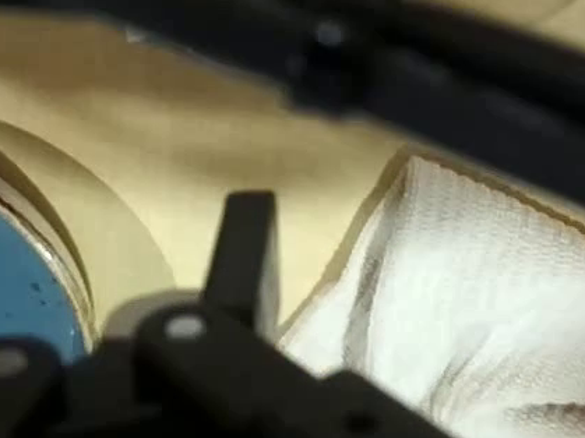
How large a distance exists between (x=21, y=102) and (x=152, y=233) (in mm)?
74

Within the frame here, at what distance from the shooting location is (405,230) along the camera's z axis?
1.211ft

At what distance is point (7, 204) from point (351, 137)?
132 mm

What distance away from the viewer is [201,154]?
1.307 feet

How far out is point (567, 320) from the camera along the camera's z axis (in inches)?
14.68

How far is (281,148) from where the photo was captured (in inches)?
15.26

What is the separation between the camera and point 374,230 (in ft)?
1.255

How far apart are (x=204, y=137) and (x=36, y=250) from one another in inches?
2.98

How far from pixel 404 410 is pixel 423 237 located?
27.5 centimetres

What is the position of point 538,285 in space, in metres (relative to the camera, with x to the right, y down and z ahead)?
(0.089, 0.024, 0.366)

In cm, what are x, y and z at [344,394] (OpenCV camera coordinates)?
(0.5, 1.6, 9.7)

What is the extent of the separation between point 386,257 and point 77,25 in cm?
14.2

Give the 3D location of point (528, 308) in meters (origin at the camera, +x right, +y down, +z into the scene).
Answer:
(0.087, 0.033, 0.373)

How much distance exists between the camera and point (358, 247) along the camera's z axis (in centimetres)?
39.1

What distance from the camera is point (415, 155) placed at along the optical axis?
0.371 metres

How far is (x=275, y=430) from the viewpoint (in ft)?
0.306

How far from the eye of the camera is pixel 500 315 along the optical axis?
377 mm
